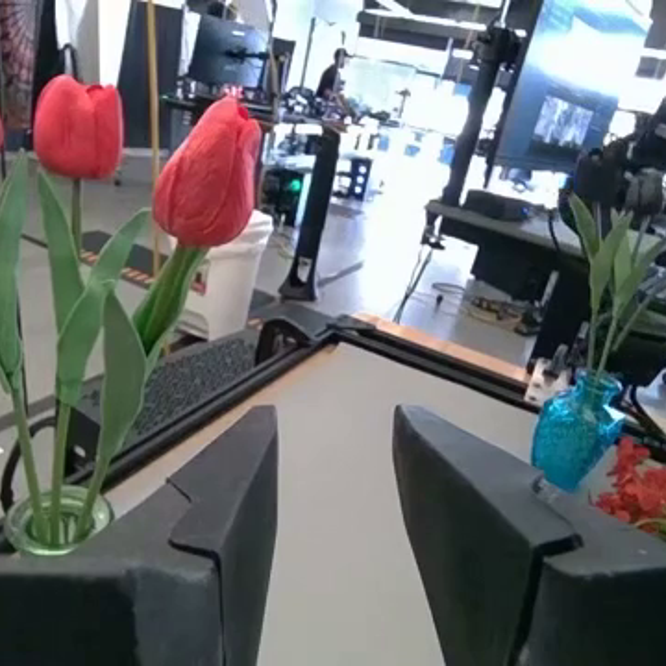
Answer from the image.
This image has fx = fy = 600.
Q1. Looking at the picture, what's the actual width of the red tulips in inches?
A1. around 1.6 inches

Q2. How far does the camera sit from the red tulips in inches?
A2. around 10.5 inches

